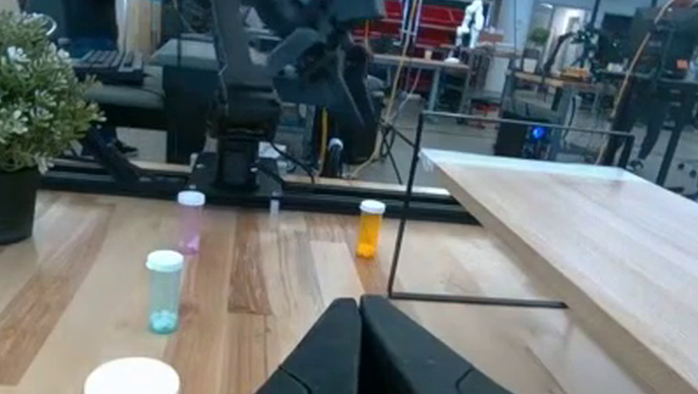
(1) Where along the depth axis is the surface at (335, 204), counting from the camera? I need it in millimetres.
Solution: 775
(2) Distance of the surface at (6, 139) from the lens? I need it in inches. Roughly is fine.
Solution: 18
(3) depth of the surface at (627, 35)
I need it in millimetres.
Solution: 4138
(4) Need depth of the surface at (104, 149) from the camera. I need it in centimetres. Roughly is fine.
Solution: 69
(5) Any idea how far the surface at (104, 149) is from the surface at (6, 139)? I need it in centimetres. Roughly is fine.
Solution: 23
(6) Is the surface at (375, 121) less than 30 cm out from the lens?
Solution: No.
